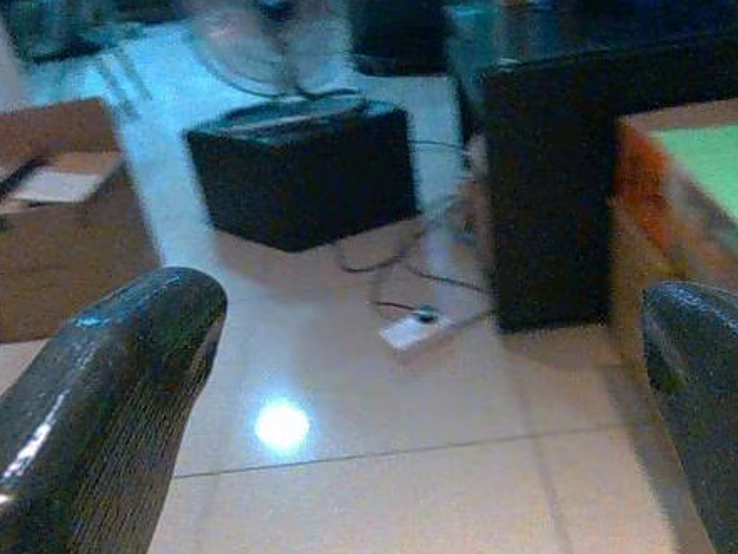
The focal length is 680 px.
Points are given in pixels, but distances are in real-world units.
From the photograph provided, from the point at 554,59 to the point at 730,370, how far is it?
0.974 m

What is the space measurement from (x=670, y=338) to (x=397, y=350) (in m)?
1.129

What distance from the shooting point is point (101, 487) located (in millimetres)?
68

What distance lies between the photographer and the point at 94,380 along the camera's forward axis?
0.070m

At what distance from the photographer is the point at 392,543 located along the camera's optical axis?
0.934m

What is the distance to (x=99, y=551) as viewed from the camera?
2.72 inches

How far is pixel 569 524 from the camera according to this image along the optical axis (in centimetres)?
92.2

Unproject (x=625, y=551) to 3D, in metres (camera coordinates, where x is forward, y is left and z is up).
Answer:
(0.882, -0.329, -0.354)

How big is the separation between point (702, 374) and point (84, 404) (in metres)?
0.070

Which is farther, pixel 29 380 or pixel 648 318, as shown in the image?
pixel 648 318

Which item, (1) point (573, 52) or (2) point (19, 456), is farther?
(1) point (573, 52)

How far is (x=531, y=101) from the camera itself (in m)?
0.996

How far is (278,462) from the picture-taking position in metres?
1.071

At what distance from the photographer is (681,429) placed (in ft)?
0.296

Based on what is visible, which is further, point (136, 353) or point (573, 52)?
point (573, 52)

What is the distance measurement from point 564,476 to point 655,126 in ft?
1.683

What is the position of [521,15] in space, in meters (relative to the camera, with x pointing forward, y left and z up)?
(1.200, -0.273, 0.468)

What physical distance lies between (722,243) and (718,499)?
59.8 cm

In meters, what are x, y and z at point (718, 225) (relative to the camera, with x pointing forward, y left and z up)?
(0.608, -0.316, 0.046)

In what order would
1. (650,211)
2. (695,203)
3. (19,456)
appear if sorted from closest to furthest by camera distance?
(19,456)
(695,203)
(650,211)

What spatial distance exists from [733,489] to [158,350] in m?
0.069

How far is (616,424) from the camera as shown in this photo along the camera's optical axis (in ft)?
3.407

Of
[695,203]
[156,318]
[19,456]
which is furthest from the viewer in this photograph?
[695,203]
